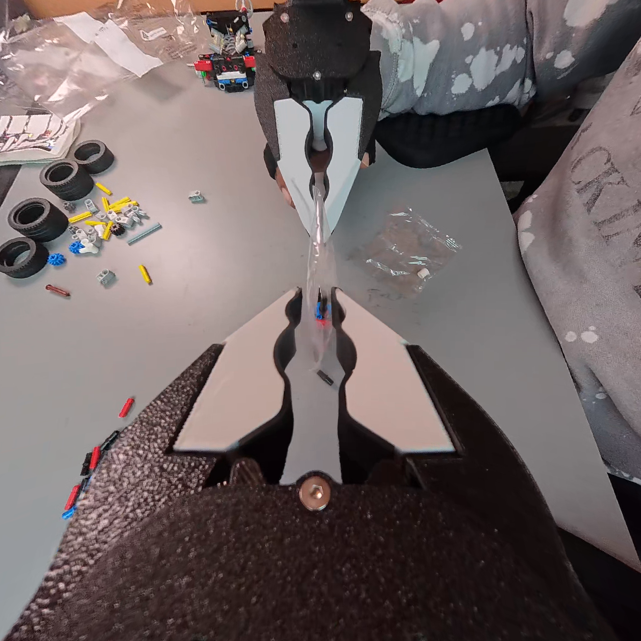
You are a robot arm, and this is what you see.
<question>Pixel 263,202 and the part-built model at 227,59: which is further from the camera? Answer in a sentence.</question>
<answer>Between pixel 263,202 and the part-built model at 227,59, the more distant from the lens is the part-built model at 227,59.</answer>
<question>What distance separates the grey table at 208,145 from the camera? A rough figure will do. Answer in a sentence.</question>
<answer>The grey table at 208,145 appears at a camera distance of 34 cm.</answer>
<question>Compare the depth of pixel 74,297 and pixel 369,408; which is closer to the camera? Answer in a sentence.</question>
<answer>Between pixel 74,297 and pixel 369,408, the one more in the foreground is pixel 369,408.</answer>
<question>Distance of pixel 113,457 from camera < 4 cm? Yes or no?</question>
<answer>no</answer>
